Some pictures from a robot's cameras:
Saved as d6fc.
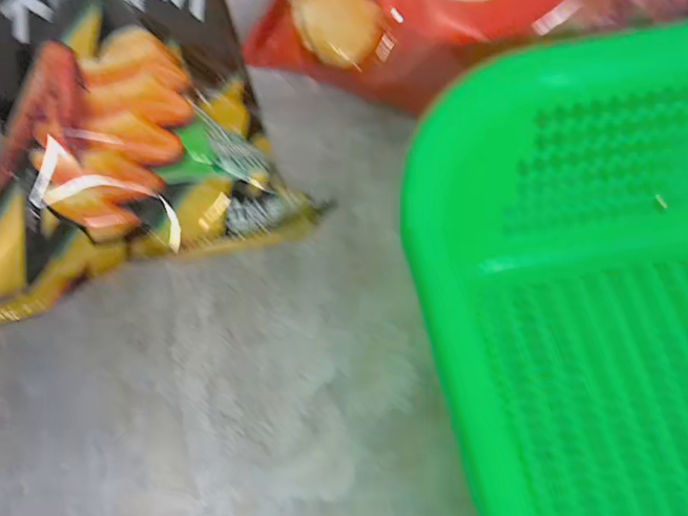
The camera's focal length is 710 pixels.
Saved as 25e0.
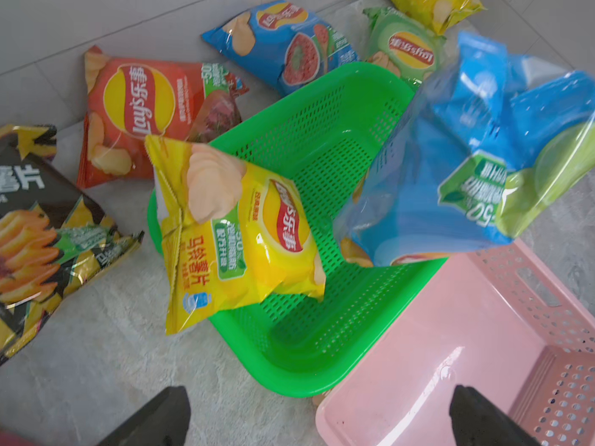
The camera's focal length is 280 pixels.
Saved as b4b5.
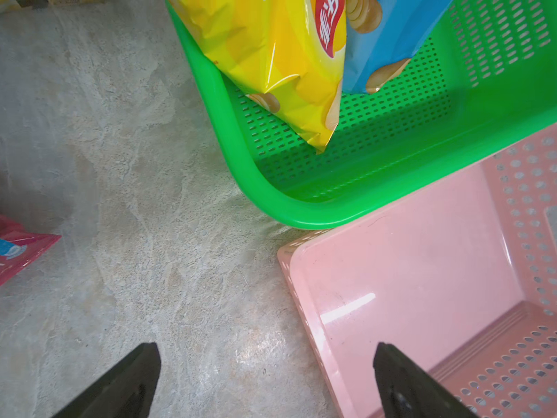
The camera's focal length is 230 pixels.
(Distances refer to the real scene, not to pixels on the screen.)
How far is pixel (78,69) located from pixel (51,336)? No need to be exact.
About 22 cm, straight-line.

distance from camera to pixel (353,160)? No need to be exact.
I'd say 28 cm.

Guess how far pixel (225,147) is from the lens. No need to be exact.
Estimated at 15 cm.

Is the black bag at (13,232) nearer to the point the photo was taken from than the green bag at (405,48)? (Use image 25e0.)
yes

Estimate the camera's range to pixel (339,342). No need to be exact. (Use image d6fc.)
Close to 32 cm.

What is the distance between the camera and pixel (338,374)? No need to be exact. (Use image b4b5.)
Estimated at 18 cm.

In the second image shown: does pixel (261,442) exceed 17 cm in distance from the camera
yes

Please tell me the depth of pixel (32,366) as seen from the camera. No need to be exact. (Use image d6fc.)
The depth is 30 cm.

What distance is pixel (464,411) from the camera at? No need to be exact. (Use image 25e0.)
Roughly 8 cm from the viewpoint.

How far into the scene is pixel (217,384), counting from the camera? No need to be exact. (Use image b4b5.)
Its depth is about 22 cm.

